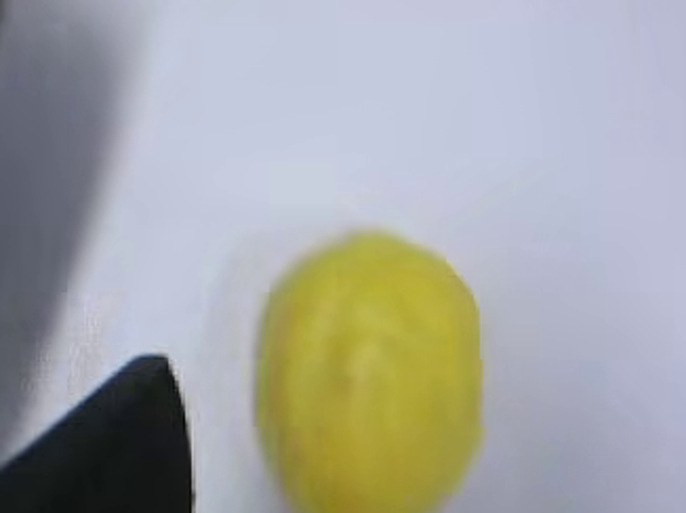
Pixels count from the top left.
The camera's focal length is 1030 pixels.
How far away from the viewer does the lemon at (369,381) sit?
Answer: Looks like 240 millimeters.
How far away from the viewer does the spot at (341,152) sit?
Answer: Looks like 296 millimeters.
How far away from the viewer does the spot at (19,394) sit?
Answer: Looks like 290 millimeters.
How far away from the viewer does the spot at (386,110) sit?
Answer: Looks like 297 millimeters.
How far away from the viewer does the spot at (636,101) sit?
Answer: Looks like 302 millimeters.
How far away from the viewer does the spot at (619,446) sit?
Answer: Looks like 301 millimeters.
